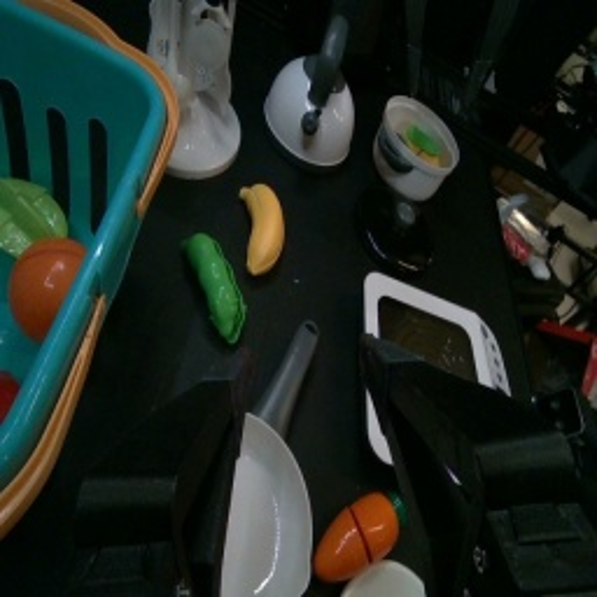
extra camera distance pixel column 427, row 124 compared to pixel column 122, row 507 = 46.3 centimetres
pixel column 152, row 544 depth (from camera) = 6.8 centimetres
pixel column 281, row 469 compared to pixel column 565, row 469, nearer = Pixel column 565, row 469
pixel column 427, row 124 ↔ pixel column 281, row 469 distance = 43.8 centimetres
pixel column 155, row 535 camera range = 6.8 centimetres
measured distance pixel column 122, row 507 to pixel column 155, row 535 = 0.7 centimetres
